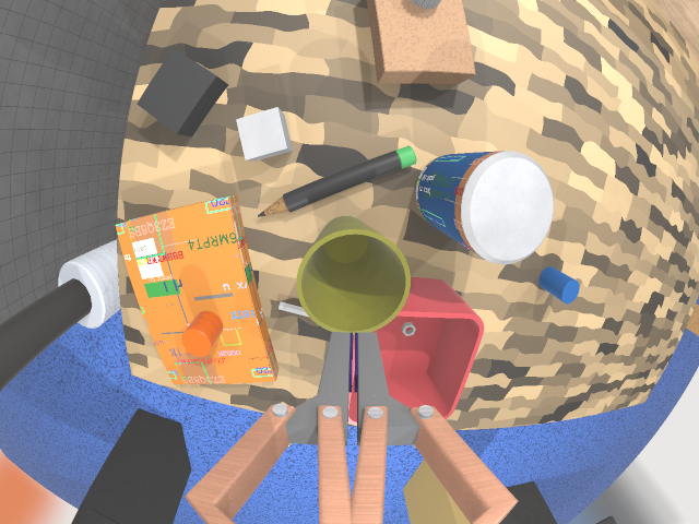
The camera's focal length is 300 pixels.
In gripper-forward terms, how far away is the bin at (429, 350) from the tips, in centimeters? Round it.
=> 16 centimeters.
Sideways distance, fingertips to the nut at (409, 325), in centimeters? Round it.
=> Right 6 centimeters.
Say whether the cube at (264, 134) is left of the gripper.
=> Yes.
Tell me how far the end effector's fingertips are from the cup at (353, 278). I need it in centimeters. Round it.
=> 12 centimeters.
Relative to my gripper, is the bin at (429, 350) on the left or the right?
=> Right.
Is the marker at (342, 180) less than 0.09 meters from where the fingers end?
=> No.
